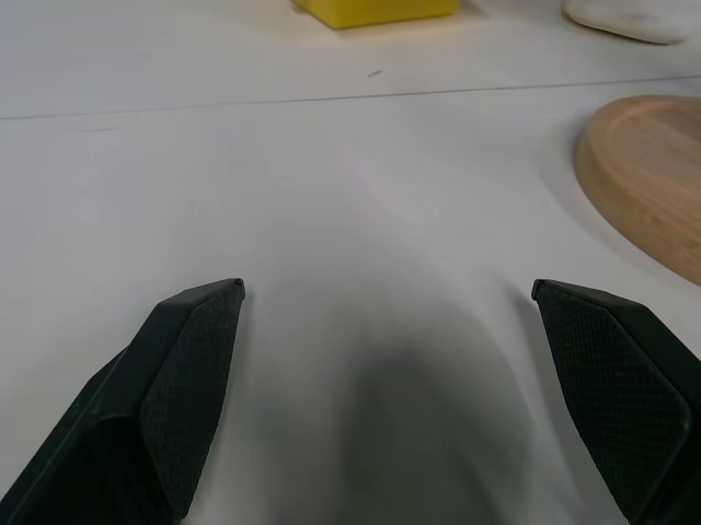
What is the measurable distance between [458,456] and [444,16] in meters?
0.314

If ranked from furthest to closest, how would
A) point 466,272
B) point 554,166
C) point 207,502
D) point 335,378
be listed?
point 554,166, point 466,272, point 335,378, point 207,502

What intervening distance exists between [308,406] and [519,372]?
0.171 ft

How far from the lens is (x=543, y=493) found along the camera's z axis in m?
0.087

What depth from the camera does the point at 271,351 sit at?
0.105 meters

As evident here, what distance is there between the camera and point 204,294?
82mm

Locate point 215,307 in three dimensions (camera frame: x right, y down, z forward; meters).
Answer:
(-0.026, 0.008, 0.083)

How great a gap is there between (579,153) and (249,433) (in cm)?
16.7

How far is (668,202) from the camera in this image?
0.147m

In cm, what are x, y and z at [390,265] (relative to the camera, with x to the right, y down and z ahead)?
(1.2, 0.0, 12.9)

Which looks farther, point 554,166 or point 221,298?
point 554,166

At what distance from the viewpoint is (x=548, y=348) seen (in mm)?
112

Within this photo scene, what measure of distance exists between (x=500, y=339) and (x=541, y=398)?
0.018 meters

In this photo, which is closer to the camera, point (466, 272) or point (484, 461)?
point (484, 461)

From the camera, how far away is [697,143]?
0.580 ft

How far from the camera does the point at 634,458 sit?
0.066 metres

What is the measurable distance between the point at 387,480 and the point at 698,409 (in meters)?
0.056

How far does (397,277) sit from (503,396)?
43mm

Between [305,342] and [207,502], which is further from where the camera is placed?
[305,342]

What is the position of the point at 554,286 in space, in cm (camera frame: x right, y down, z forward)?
(4.4, 0.5, 9.4)

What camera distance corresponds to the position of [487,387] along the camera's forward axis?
10.3cm

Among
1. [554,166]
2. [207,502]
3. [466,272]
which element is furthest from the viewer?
[554,166]

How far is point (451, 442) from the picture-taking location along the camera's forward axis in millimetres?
94
